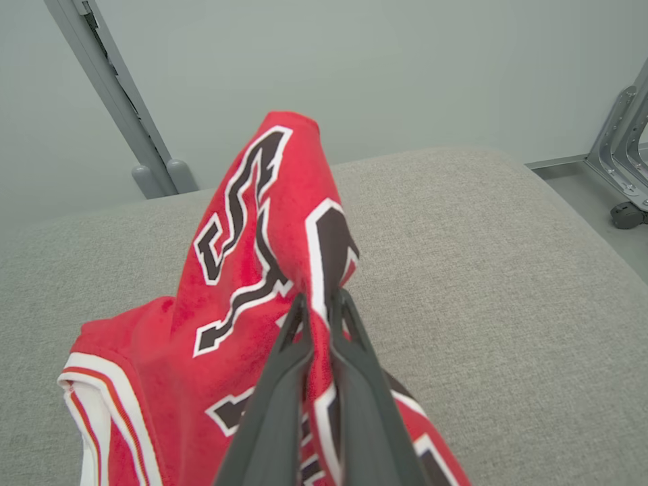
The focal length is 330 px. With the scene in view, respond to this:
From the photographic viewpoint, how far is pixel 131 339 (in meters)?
0.167

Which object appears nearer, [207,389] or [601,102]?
[207,389]

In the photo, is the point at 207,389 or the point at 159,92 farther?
the point at 159,92

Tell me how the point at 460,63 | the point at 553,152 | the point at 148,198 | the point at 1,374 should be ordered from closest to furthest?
1. the point at 1,374
2. the point at 460,63
3. the point at 148,198
4. the point at 553,152

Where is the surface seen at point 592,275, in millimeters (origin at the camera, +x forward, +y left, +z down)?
(244, -198, 24)

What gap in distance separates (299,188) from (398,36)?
1.886 ft

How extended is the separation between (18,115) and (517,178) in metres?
0.746

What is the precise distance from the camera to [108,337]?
18.3cm

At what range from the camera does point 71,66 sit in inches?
20.28

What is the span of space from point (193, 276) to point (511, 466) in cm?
18.3

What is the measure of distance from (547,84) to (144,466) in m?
0.817

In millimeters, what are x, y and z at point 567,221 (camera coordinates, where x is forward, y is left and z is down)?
(290, -210, -18)

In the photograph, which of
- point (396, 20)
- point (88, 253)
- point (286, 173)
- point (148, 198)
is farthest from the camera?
point (148, 198)

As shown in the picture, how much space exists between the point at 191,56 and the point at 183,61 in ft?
0.053

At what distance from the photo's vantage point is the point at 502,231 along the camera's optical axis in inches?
10.97

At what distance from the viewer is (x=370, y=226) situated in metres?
0.291

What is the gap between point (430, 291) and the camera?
23.8cm

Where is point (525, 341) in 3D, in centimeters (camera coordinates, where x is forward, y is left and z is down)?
(20.8, -12.8, 6.3)

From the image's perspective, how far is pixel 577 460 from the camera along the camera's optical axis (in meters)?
0.161

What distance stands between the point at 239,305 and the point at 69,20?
0.604 meters

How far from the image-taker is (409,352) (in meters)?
0.207

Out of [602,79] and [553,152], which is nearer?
[602,79]

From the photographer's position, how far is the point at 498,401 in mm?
184
